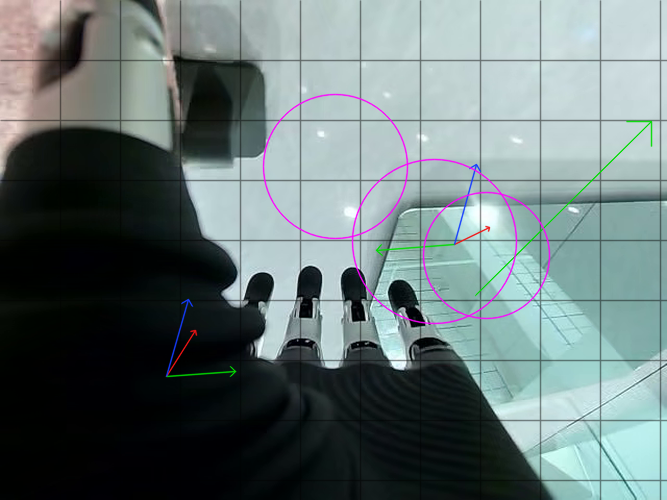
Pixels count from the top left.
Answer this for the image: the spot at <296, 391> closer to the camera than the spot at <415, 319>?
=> yes
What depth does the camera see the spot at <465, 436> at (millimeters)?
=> 70
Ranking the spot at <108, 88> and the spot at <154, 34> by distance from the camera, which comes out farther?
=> spot at <154, 34>
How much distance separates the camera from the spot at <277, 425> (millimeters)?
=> 53
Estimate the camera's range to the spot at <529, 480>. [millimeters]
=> 64
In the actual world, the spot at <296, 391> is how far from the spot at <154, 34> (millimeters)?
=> 103
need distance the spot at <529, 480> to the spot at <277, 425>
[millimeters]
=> 52
